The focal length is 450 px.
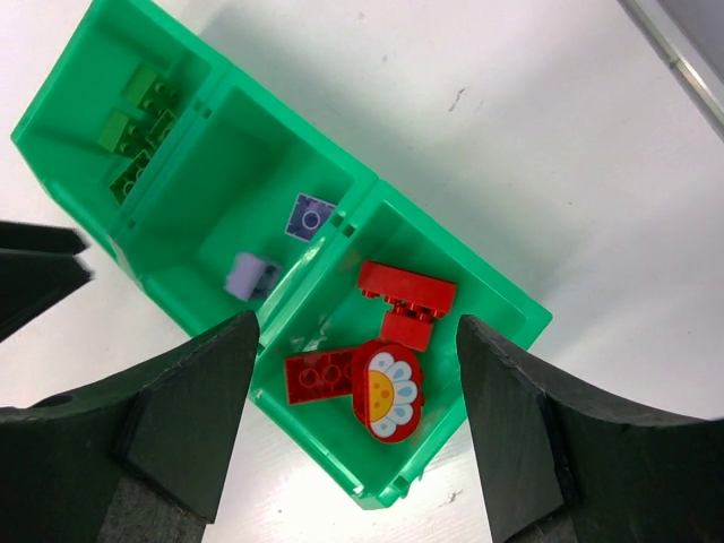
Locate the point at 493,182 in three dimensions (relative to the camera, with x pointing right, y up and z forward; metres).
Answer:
(0.084, 0.060, 0.306)

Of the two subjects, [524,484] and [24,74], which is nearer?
[524,484]

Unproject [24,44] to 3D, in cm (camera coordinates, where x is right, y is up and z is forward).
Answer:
(-32.4, 21.0, 41.1)

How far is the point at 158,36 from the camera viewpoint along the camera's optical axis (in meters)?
0.297

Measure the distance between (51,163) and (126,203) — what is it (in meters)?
0.109

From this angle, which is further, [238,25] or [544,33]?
[238,25]

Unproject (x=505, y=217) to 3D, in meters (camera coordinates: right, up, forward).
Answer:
(0.091, 0.035, 0.303)

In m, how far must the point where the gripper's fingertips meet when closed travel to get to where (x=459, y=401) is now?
0.119

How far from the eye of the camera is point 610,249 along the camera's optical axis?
287 millimetres

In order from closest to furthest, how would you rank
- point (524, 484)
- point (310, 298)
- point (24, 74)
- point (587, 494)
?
point (587, 494)
point (524, 484)
point (310, 298)
point (24, 74)

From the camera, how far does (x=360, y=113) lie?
33.0 centimetres

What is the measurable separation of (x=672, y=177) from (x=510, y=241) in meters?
0.107

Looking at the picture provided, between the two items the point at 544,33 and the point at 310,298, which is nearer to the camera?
the point at 310,298

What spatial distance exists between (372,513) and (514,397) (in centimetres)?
28.1

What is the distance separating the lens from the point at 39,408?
0.238ft

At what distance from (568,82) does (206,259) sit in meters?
0.293

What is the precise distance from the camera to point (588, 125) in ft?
0.955

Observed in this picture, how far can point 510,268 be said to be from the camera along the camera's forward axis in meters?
0.302

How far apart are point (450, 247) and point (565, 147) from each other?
12.9cm

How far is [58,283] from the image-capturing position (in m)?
0.172

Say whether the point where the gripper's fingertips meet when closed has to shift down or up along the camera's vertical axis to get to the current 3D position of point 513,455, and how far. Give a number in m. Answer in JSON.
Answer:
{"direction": "down", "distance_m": 0.019}

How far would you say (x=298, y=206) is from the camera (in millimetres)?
312

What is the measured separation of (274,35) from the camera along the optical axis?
1.143 ft

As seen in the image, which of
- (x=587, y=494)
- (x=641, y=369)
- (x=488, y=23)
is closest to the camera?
(x=587, y=494)

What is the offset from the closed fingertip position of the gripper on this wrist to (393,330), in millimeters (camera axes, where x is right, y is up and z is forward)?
(19, -20, 129)

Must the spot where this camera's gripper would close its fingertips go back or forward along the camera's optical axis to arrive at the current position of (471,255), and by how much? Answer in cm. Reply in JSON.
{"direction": "forward", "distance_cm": 7.9}

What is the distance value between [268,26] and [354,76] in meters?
0.086
